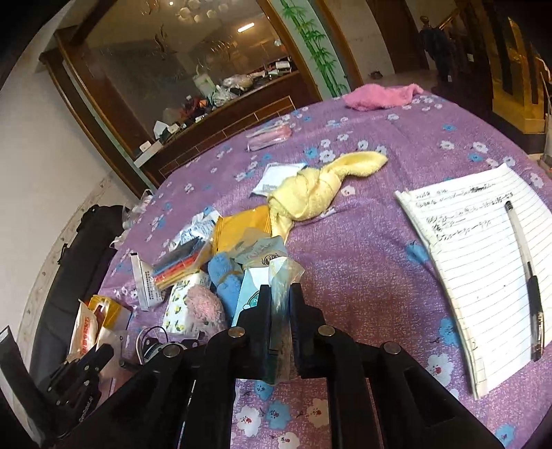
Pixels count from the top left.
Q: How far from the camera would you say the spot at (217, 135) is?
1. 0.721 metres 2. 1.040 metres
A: 2. 1.040 metres
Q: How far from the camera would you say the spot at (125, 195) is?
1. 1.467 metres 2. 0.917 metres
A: 1. 1.467 metres
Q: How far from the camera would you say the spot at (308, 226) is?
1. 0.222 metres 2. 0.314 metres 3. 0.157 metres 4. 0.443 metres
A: 1. 0.222 metres
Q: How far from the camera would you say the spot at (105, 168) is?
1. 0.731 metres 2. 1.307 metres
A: 2. 1.307 metres
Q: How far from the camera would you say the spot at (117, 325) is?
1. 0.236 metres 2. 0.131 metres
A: 1. 0.236 metres
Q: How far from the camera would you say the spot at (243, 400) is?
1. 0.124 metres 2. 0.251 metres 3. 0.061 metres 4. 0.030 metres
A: 1. 0.124 metres
